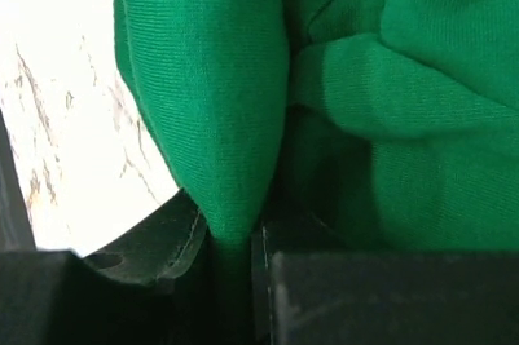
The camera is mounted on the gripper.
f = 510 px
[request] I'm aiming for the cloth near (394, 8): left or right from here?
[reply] right
